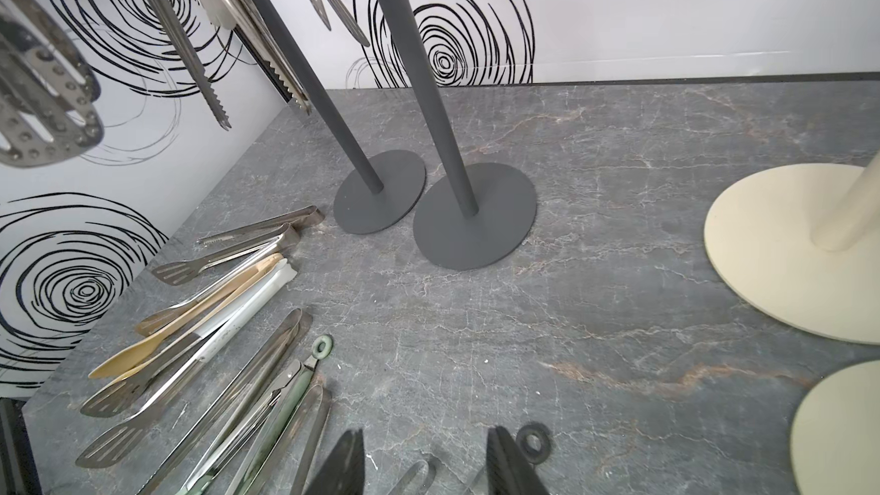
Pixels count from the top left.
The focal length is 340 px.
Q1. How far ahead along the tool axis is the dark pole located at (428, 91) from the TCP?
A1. Approx. 8.9 inches

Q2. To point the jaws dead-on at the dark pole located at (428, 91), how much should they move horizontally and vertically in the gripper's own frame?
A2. 0.1 inches right; 2.9 inches up

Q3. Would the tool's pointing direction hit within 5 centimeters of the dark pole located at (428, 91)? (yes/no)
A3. No

